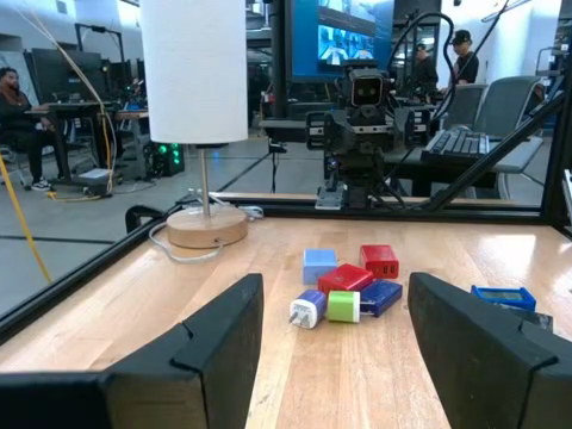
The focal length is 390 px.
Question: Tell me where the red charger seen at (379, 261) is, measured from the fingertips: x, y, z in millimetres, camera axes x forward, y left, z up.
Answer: (397, -96, -37)

